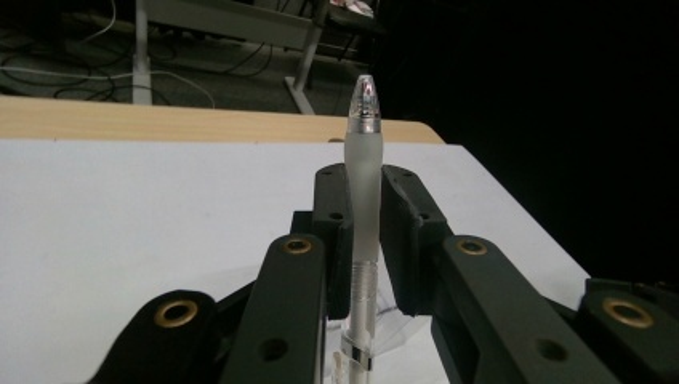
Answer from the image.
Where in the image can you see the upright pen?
(364,216)
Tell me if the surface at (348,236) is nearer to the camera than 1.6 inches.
No.
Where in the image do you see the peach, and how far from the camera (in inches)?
Not in view.
